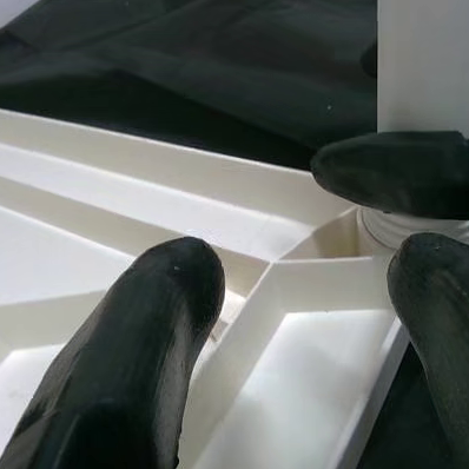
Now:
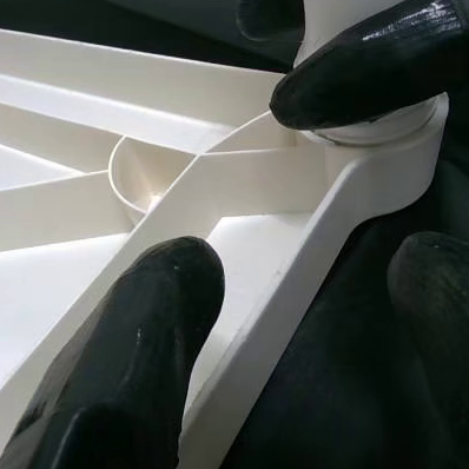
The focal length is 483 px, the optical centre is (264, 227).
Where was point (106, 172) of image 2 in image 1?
hidden
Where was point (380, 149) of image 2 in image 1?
hidden
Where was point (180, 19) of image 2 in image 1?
[243, 112]
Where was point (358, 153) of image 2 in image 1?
hidden
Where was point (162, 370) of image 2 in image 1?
on the gripper
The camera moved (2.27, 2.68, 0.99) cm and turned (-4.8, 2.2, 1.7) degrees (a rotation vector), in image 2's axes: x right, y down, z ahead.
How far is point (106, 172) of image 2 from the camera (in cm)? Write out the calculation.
Match in image 1: hidden, so can't triangulate
Estimated depth ≈ 17.1 cm
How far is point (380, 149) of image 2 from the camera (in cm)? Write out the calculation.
Match in image 1: hidden, so can't triangulate
Estimated depth ≈ 15.2 cm
